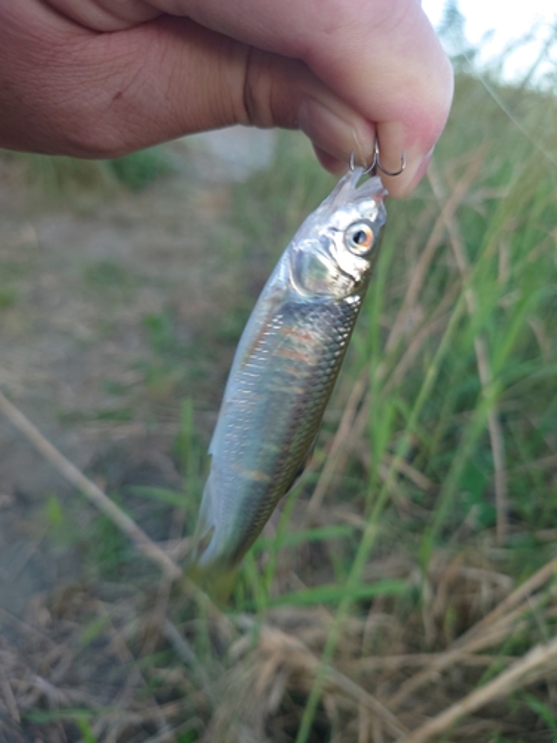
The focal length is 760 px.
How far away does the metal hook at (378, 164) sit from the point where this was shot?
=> Roughly 15.0cm from the viewpoint.
